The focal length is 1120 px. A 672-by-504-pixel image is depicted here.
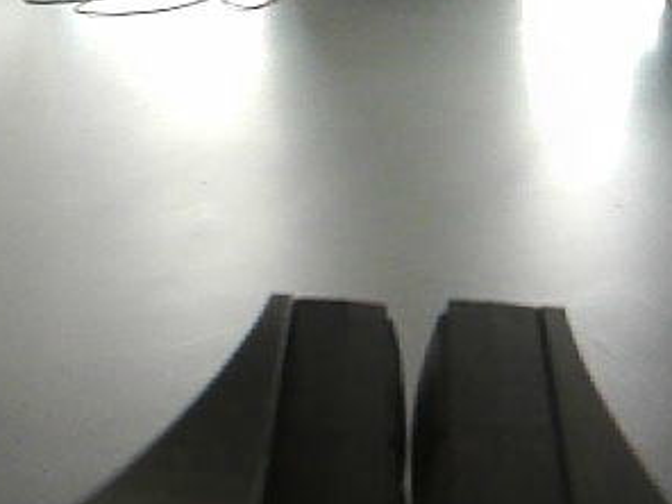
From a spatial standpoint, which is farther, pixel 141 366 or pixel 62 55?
pixel 62 55

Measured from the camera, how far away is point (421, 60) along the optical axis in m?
3.126

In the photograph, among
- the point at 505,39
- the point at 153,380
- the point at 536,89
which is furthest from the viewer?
the point at 505,39

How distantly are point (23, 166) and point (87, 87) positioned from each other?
52.2cm

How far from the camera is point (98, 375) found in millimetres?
1865

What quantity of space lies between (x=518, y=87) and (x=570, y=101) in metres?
0.170

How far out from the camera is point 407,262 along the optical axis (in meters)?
2.111

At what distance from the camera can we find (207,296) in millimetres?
2068

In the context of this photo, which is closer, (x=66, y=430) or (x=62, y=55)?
(x=66, y=430)

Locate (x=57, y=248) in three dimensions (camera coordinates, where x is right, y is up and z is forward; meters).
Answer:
(-0.557, 0.009, 2.283)

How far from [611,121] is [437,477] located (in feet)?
8.595

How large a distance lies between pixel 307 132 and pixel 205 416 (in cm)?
263.7

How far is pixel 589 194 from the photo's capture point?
2.280 metres

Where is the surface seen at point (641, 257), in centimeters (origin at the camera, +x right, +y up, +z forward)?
(54.8, -1.1, 201.1)

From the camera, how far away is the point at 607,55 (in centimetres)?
301.9

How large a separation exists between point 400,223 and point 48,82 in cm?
137.4

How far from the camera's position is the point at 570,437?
9.8 cm

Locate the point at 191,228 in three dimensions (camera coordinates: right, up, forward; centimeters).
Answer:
(-29.8, 5.0, 232.6)

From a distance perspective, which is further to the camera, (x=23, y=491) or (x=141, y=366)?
(x=141, y=366)

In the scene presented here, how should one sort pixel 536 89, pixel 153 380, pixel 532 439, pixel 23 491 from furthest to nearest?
1. pixel 536 89
2. pixel 153 380
3. pixel 23 491
4. pixel 532 439

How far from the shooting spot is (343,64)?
3.123 metres

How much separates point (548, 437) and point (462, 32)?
3300 mm

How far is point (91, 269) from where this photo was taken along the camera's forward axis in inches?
86.87
